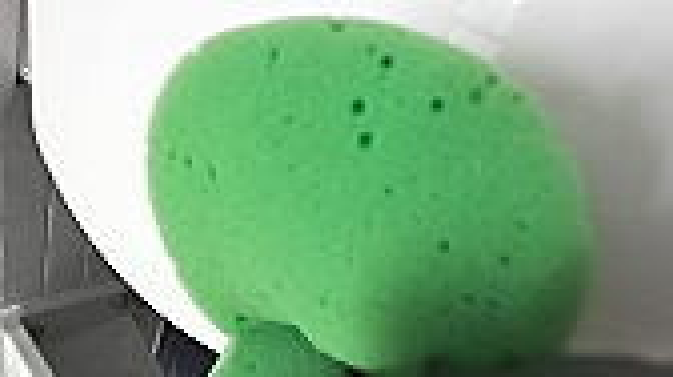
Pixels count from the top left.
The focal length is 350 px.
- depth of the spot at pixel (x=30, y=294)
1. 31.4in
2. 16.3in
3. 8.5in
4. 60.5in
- 1. 31.4in
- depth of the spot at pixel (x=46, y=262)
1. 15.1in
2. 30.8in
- 2. 30.8in
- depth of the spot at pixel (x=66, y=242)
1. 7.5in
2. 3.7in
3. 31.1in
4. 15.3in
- 3. 31.1in
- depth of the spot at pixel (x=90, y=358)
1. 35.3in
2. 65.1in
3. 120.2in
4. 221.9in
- 1. 35.3in
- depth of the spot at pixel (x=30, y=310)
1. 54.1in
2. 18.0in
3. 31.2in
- 3. 31.2in
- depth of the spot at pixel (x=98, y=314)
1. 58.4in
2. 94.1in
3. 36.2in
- 3. 36.2in
